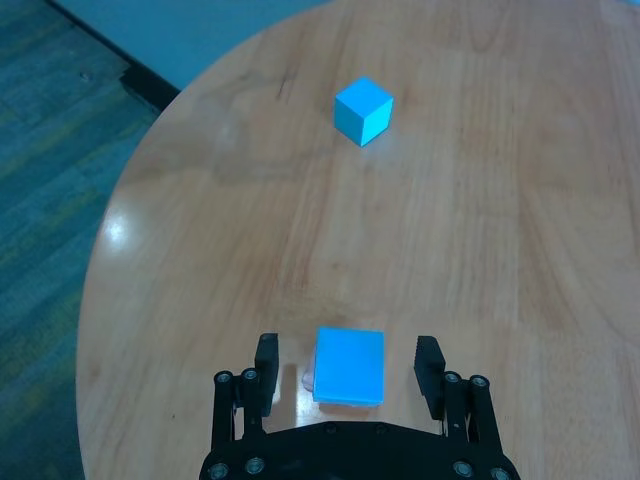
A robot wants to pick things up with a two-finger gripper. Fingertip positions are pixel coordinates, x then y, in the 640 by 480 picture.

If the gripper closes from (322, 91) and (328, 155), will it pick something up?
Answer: No

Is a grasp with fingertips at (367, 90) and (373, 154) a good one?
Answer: Yes

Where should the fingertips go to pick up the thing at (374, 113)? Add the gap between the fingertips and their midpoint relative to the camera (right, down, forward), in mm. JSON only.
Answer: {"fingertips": [[312, 128], [401, 103]], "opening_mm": 75, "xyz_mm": [29, -98, 306]}

